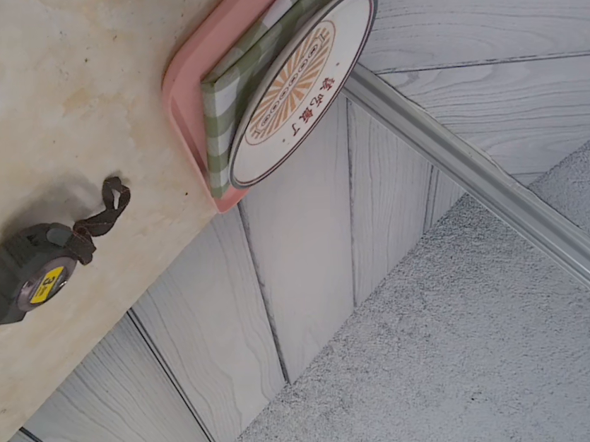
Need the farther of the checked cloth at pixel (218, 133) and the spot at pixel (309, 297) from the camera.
spot at pixel (309, 297)
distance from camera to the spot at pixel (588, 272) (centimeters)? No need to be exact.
64
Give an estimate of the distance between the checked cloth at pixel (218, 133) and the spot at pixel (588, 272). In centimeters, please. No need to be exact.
47
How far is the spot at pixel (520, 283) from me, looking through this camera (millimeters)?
663
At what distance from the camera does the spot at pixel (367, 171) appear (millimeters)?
663
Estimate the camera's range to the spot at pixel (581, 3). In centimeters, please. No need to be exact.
45
